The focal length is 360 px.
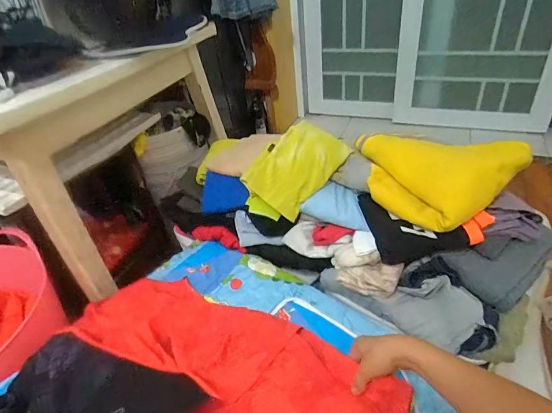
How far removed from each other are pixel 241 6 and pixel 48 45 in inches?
35.62

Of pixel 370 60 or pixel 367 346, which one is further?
pixel 370 60

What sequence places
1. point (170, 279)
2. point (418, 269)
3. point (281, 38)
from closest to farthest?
1. point (418, 269)
2. point (170, 279)
3. point (281, 38)

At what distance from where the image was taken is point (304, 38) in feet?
5.904

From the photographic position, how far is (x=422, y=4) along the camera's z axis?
5.058 feet

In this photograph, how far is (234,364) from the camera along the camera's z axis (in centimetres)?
53.2

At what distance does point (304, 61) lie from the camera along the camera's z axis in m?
1.863

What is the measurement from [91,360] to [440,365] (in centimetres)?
51.1

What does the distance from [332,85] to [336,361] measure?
64.04 inches

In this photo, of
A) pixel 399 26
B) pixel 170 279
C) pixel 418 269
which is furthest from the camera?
pixel 399 26

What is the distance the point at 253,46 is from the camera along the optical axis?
5.110 ft

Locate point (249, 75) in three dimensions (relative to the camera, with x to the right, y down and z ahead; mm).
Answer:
(-118, -592, 1630)

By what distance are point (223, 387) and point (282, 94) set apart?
1675mm

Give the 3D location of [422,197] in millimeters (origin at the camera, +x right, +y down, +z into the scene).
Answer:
(268, -16, 660)

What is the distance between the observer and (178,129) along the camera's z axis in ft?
3.566

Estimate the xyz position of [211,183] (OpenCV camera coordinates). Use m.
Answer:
(-0.151, -0.053, 0.842)

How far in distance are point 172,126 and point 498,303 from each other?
0.920 meters

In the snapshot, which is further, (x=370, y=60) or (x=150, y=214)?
(x=370, y=60)

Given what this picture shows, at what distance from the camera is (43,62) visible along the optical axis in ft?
2.327

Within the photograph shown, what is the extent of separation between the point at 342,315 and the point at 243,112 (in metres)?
1.259

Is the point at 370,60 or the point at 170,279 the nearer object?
the point at 170,279

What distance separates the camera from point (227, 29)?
1.467m

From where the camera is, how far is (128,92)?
869 millimetres
